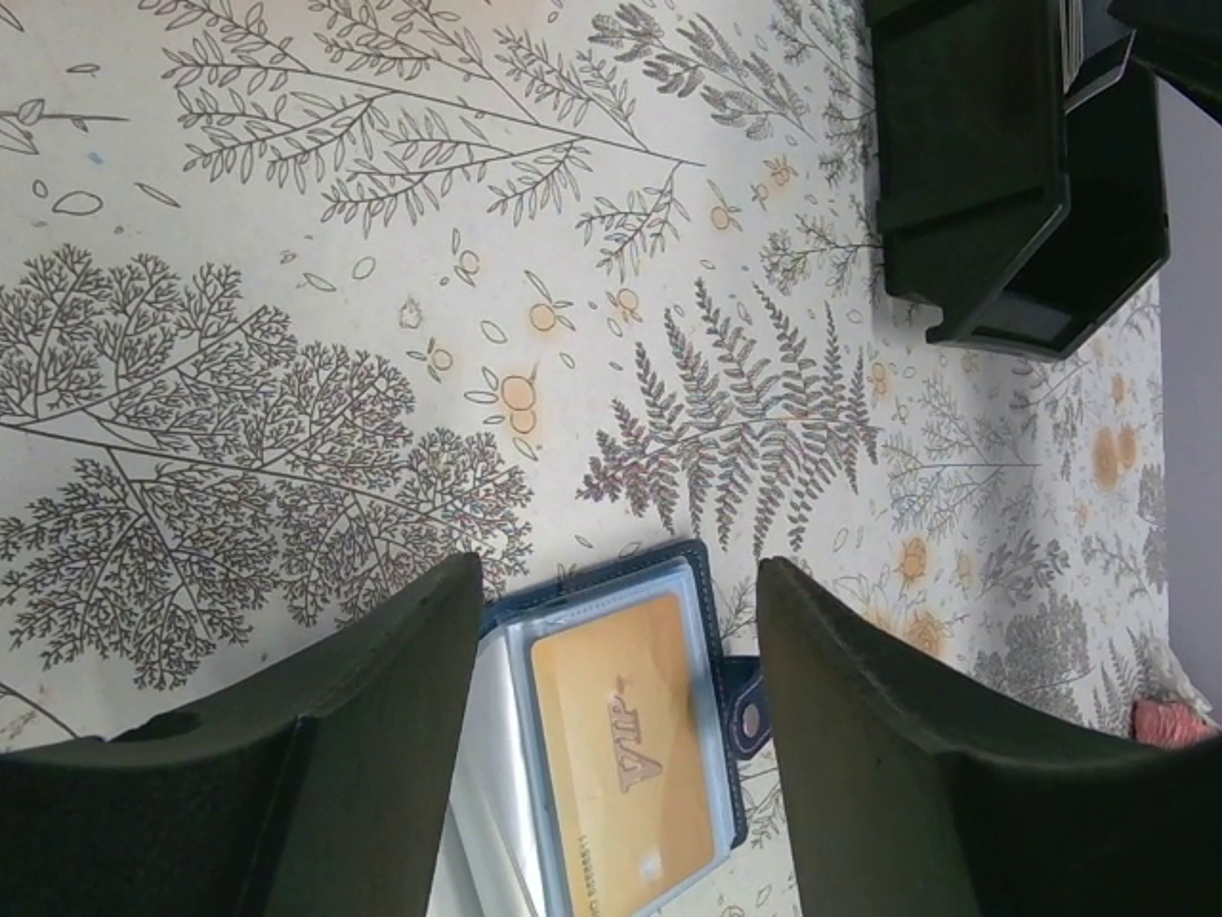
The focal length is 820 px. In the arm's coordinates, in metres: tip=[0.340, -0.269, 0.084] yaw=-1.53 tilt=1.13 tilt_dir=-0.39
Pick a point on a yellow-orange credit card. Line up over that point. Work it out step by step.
Yellow-orange credit card: at (613, 663)
Spot straight below the gripper: (420, 561)
Error right in the image ~ 0.054 m
Error up in the image ~ -0.029 m
Image right, in the arm's axes = (cos(yaw), sin(yaw)) = (cos(-1.53), sin(-1.53)) = (0.041, -0.999)
Image up, in the arm's axes = (-sin(yaw), cos(yaw)) = (0.999, 0.041)
Move = error right * image right + error up * image up = 0.054 * (0.041, -0.999) + (-0.029) * (0.999, 0.041) = (-0.027, -0.055) m
Goal = tip + move = (0.340, -0.269) + (-0.027, -0.055) = (0.313, -0.324) m
Distance to move = sqrt((-0.027)**2 + (-0.055)**2) = 0.061 m
Lined up already (within 0.02 m)? 0.061 >= 0.02, so no
